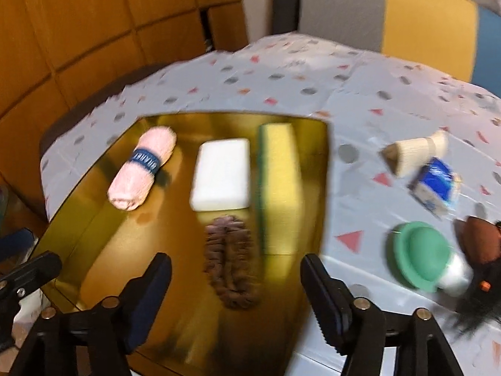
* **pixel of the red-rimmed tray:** Not in the image.
* **pixel of the scrunchie:** (x=231, y=263)
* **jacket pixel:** Not in frame.
* **pixel of the green round cap:** (x=421, y=256)
* **beige roll pixel:** (x=417, y=153)
* **tray position in the image:** (x=106, y=233)
